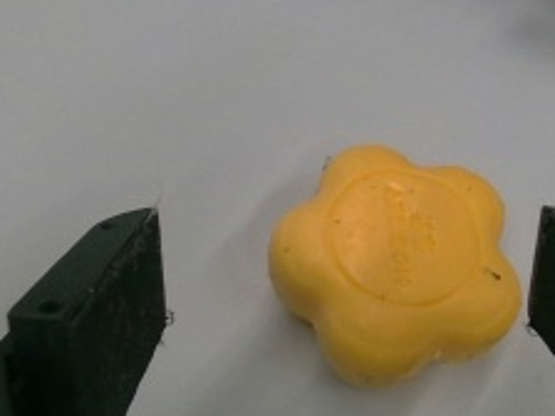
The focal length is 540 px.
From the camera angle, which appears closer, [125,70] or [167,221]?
[167,221]

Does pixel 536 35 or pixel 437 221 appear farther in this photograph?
pixel 536 35

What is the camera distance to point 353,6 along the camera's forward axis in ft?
0.744

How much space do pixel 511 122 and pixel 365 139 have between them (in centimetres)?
5.6

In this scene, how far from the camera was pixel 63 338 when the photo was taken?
6.7cm

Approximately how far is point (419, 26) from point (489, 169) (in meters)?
0.073

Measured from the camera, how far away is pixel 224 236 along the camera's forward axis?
0.173m

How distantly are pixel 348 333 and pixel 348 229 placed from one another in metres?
0.026

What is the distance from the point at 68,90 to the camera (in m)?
0.204

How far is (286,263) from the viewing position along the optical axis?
135mm

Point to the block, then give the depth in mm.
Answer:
(397, 258), 131 mm

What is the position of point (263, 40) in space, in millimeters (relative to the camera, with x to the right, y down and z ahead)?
(-5, -67, 217)

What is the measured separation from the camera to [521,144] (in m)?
0.192

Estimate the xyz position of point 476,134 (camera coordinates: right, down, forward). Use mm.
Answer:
(73, -27, 194)

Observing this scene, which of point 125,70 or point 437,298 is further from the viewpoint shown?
point 125,70

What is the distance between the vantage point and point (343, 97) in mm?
202

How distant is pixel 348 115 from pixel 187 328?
0.096 m

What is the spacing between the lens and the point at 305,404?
147 millimetres
